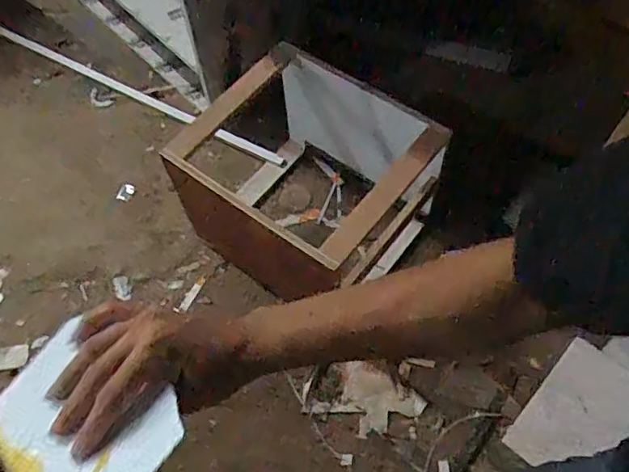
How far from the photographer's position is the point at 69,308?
4.660 feet

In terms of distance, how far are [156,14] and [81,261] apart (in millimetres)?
712

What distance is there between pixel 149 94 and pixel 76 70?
24.3cm

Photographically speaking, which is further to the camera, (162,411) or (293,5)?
(293,5)

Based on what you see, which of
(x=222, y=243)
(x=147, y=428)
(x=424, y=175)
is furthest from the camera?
(x=222, y=243)

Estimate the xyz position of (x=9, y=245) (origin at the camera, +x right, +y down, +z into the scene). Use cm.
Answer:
(-80.1, 2.4, 151.8)

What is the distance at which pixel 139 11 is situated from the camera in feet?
5.340

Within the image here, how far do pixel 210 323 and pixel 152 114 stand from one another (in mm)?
717

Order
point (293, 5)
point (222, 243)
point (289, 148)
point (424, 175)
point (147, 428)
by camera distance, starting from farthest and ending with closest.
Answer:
point (289, 148), point (222, 243), point (424, 175), point (293, 5), point (147, 428)

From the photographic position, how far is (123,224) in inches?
60.87

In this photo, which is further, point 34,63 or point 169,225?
point 34,63

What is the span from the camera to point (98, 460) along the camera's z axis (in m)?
0.370

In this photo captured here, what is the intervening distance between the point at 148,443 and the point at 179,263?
1142 mm

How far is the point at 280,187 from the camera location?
153.2cm

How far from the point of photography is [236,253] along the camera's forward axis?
1434 mm

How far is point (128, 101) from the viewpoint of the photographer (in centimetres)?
174.2

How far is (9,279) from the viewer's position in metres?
1.470

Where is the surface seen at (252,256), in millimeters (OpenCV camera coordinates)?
(-150, 50, 1404)

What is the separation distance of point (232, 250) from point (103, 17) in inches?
41.26

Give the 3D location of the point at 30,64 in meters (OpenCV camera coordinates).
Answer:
(-0.874, -0.528, 1.779)

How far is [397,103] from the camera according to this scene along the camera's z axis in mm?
1210

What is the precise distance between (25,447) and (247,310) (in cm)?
100.8
